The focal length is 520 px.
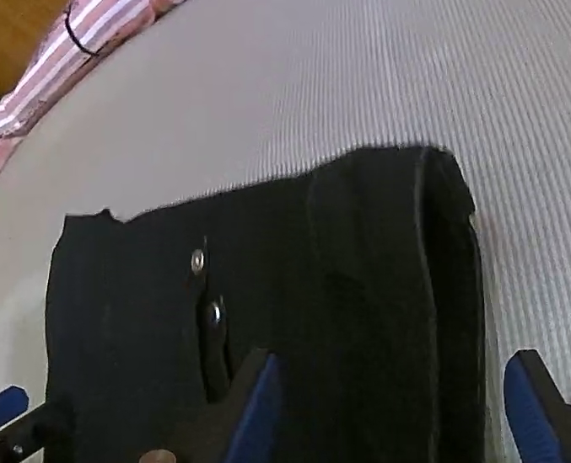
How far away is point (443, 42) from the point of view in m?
0.233

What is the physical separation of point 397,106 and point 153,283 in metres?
0.139

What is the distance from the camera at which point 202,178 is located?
31.7 cm

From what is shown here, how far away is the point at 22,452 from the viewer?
0.748ft

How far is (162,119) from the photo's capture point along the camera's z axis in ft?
1.273

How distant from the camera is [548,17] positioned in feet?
0.651

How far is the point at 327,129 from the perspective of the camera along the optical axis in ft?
0.852

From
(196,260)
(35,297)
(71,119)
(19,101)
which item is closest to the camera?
(196,260)

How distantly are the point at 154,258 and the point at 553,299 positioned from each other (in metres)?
0.170

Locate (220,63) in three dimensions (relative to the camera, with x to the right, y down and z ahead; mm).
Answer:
(-51, -122, 368)

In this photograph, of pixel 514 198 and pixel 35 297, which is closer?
pixel 514 198

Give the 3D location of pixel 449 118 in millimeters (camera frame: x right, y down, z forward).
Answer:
(70, -49, 212)

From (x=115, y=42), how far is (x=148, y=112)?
184 mm

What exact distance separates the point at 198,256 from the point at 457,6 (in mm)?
176

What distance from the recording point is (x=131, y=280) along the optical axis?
0.247 meters

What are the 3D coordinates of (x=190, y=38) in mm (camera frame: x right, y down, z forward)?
(-88, -166, 428)

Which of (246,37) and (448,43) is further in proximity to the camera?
(246,37)

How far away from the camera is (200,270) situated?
0.674 ft

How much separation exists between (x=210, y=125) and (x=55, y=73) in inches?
13.97

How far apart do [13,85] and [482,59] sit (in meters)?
0.893

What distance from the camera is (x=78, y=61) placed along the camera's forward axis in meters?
0.555

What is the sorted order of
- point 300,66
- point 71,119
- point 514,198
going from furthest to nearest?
point 71,119 → point 300,66 → point 514,198

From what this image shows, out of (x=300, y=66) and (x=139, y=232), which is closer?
(x=139, y=232)
